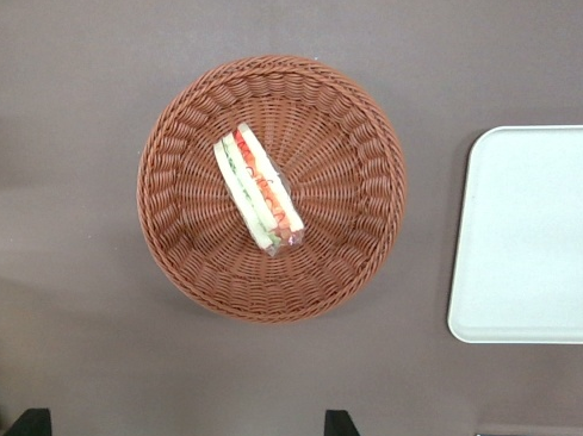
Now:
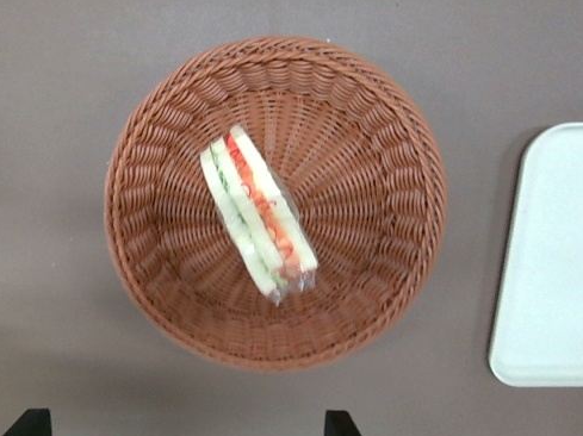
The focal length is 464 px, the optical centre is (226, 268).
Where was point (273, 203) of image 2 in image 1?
[270, 181]
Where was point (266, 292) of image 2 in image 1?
[264, 247]
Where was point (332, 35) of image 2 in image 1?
[319, 54]
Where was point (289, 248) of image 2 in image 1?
[282, 214]
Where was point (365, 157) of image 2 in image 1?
[344, 151]
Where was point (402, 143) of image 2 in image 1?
[372, 139]
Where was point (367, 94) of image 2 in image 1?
[344, 100]
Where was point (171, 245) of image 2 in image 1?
[187, 220]
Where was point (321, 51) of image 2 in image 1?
[309, 67]
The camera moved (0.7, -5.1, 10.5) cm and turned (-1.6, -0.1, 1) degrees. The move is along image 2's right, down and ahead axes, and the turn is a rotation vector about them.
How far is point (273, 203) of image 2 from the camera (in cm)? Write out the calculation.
In image 1: (270, 181)
Lens distortion: small
Without the rotation = (270, 181) rotated by (1.6, 0.1, -1) degrees = (269, 167)
Disparity in y = 167 - 203 = -36 px
Pixels from centre = 167 - 268 = -101 px
Depth = (focal length * move down - pixels from centre * move ahead) / disparity = (464 * (-5.1) - (-101) * 10.5) / (-36) = (-2366.4 - (-1060.5)) / (-36) = -1305.9 / (-36) = 36.3 cm
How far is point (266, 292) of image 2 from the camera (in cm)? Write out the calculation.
In image 1: (264, 247)
Lens distortion: small
Without the rotation = (264, 247) rotated by (1.6, 0.1, -1) degrees = (264, 233)
Disparity in y = 233 - 292 = -59 px
Pixels from centre = 233 - 268 = -35 px
Depth = (focal length * move down - pixels from centre * move ahead) / disparity = (464 * (-5.1) - (-35) * 10.5) / (-59) = (-2366.4 - (-367.5)) / (-59) = -1998.9 / (-59) = 33.9 cm
